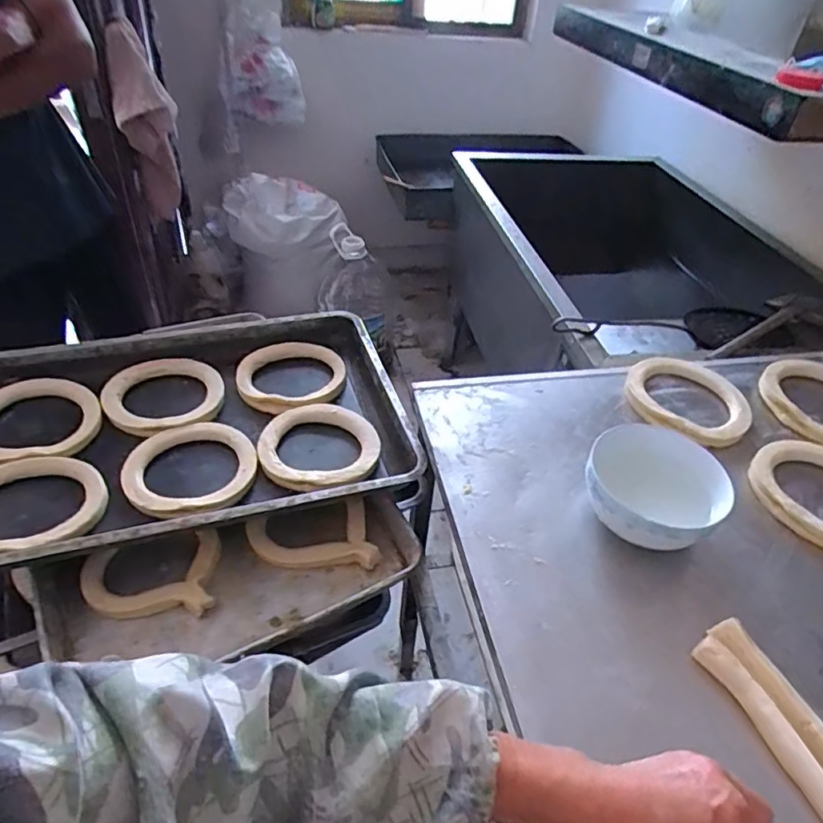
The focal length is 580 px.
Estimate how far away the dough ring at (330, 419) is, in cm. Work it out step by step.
Endpoints: (256, 447), (380, 447)
Actual span ≈ 17.8 cm
Span in pixels = 380 − 256 = 124 px
Depth = focal length × actual span / span in pixels = 580 × 17.8 / 124 = 83.3 cm
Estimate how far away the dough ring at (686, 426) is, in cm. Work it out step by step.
Endpoints: (627, 373), (751, 426)
Actual span ≈ 19.7 cm
Span in pixels = √((751 − 627)² + (426 − 373)²) = 135 px
Depth = focal length × actual span / span in pixels = 580 × 19.7 / 135 = 84.6 cm
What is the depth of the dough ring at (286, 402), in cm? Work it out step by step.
Endpoints: (236, 388), (344, 363)
Actual span ≈ 18.3 cm
Span in pixels = √((344 − 236)² + (388 − 363)²) = 111 px
Depth = focal length × actual span / span in pixels = 580 × 18.3 / 111 = 95.6 cm
